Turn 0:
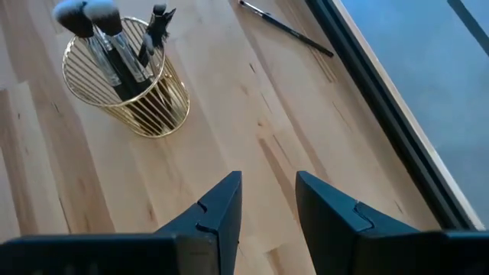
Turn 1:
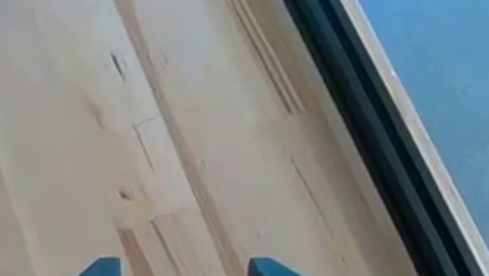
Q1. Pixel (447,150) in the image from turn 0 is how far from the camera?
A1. roughly 1168 mm

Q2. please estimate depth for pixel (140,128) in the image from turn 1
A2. roughly 301 mm

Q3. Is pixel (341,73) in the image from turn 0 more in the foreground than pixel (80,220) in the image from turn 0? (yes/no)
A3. no

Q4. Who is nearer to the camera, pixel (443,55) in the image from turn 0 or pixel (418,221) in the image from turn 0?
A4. pixel (418,221) in the image from turn 0

